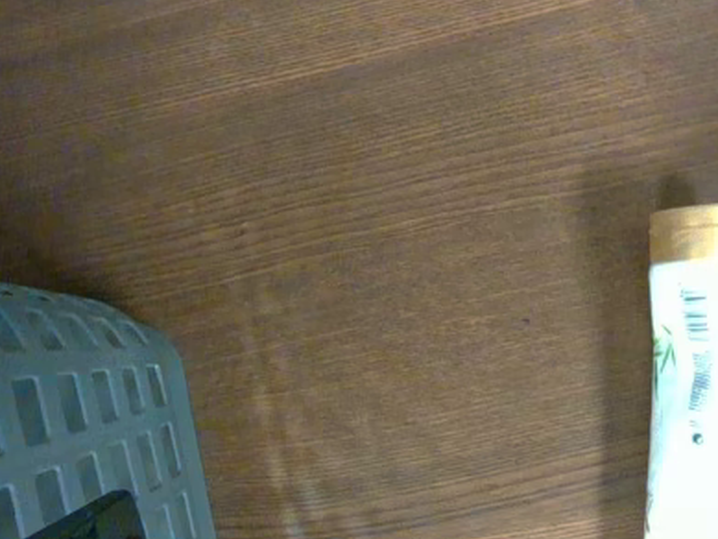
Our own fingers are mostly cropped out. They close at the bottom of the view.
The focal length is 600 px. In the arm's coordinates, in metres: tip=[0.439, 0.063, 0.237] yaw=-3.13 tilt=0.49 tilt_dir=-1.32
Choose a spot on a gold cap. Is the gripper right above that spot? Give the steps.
Gold cap: pixel (706, 231)
Going straight down, the gripper lands at: (497, 379)
Gap right in the picture ≈ 0.102 m
Gap up in the picture ≈ 0.078 m
Picture right, in the arm's axes = (cos(yaw), sin(yaw)) = (cos(-3.13), sin(-3.13)) = (-1.000, -0.012)
Picture up, in the arm's axes = (-sin(yaw), cos(yaw)) = (0.012, -1.000)
Move = gap right · picture right + gap up · picture up = 0.102 · (-1.000, -0.012) + 0.078 · (0.012, -1.000) = (-0.101, -0.079) m
Target = tip + move = (0.439, 0.063) + (-0.101, -0.079) = (0.338, -0.016) m
Distance to move = √((-0.101)² + (-0.079)²) = 0.128 m
Lined up (within 0.02 m)? 0.128 ≥ 0.02, so no
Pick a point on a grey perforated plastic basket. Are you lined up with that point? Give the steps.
Grey perforated plastic basket: pixel (21, 403)
Going straight down, the gripper lands at: (497, 379)
Gap right in the picture ≈ -0.166 m
Gap up in the picture ≈ 0.001 m
Picture right, in the arm's axes = (cos(yaw), sin(yaw)) = (cos(-3.13), sin(-3.13)) = (-1.000, -0.012)
Picture up, in the arm's axes = (-sin(yaw), cos(yaw)) = (0.012, -1.000)
Move = gap right · picture right + gap up · picture up = -0.166 · (-1.000, -0.012) + 0.001 · (0.012, -1.000) = (0.166, 0.001) m
Target = tip + move = (0.439, 0.063) + (0.166, 0.001) = (0.605, 0.064) m
Distance to move = √(0.166² + 0.001²) = 0.166 m
Lined up (within 0.02 m)? 0.166 ≥ 0.02, so no
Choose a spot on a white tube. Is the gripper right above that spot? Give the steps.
White tube: pixel (709, 458)
Going straight down, the gripper lands at: (497, 379)
Gap right in the picture ≈ 0.107 m
Gap up in the picture ≈ -0.034 m
Picture right, in the arm's axes = (cos(yaw), sin(yaw)) = (cos(-3.13), sin(-3.13)) = (-1.000, -0.012)
Picture up, in the arm's axes = (-sin(yaw), cos(yaw)) = (0.012, -1.000)
Move = gap right · picture right + gap up · picture up = 0.107 · (-1.000, -0.012) + (-0.034) · (0.012, -1.000) = (-0.107, 0.033) m
Target = tip + move = (0.439, 0.063) + (-0.107, 0.033) = (0.332, 0.096) m
Distance to move = √((-0.107)² + 0.033²) = 0.112 m
Lined up (within 0.02 m)? 0.112 ≥ 0.02, so no
